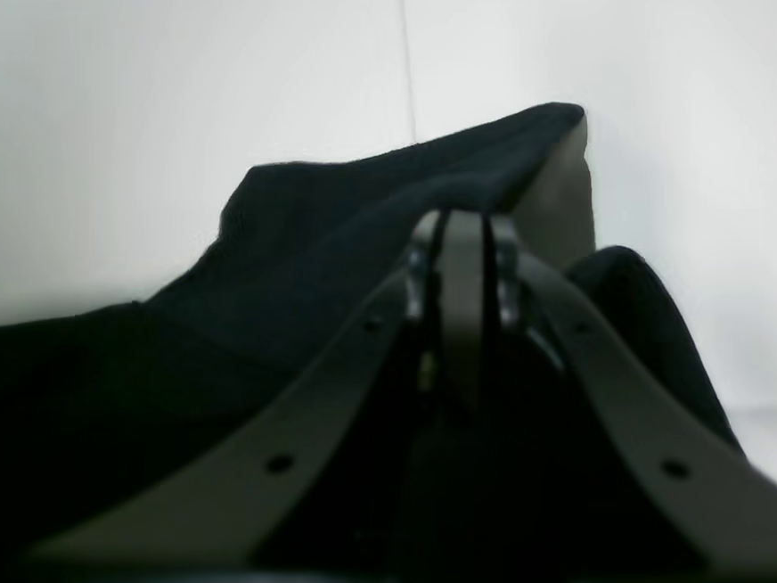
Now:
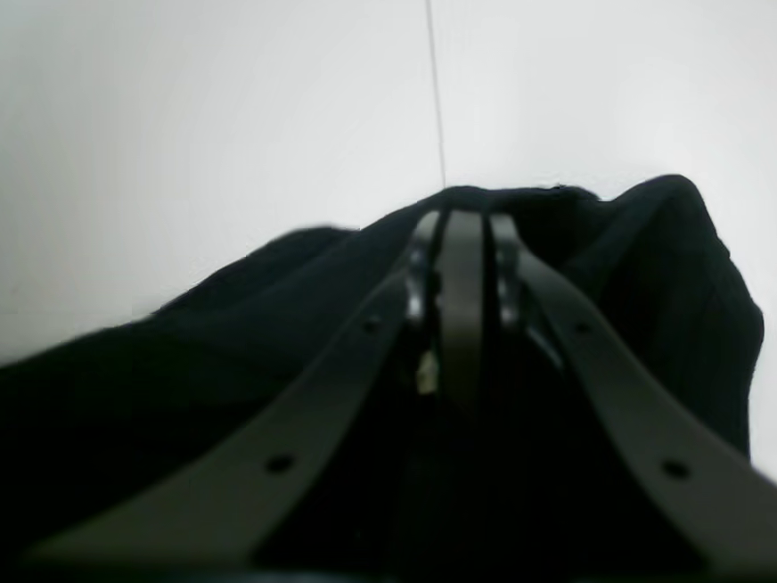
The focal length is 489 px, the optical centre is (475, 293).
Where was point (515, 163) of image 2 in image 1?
hidden
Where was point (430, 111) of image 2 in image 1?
hidden
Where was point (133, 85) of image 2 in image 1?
[120, 206]
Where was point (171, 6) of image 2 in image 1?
[155, 125]
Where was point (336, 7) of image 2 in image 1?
[321, 136]
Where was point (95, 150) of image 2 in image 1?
[86, 272]
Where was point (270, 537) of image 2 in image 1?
on the gripper
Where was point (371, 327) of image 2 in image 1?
on the gripper
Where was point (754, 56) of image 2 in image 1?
out of view
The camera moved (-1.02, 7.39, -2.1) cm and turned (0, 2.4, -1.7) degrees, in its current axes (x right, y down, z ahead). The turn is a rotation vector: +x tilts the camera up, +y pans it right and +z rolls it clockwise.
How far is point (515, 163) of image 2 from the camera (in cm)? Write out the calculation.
In image 1: hidden, so can't triangulate
Depth ≈ 22.8 cm
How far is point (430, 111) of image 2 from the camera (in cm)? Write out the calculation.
In image 1: hidden, so can't triangulate
Depth ≈ 24.3 cm
